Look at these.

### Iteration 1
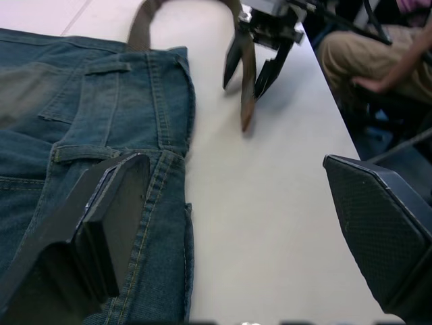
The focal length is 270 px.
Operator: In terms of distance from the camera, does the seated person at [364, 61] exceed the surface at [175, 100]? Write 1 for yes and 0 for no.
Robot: 1
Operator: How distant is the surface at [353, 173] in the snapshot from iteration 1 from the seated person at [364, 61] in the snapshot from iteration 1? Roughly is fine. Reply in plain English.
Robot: I get 103 cm.
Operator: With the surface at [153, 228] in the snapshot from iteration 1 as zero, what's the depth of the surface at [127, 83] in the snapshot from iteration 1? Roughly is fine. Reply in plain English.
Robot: About 13 cm further away.

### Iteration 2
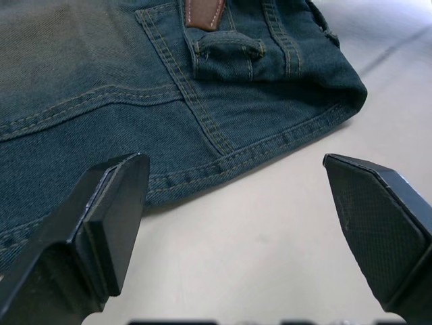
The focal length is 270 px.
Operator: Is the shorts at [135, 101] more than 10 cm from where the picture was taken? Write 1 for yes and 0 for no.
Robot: 1
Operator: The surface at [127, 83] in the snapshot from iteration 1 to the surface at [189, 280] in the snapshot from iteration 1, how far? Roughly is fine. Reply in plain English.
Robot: My estimate is 25 cm.
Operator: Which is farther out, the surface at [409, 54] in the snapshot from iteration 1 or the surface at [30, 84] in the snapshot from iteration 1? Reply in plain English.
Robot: The surface at [409, 54] in the snapshot from iteration 1.
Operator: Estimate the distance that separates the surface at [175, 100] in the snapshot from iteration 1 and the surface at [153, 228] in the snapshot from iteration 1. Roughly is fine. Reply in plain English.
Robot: I get 17 cm.
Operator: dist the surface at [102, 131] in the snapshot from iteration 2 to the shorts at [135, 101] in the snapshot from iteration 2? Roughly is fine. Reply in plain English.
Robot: It's about 3 cm.
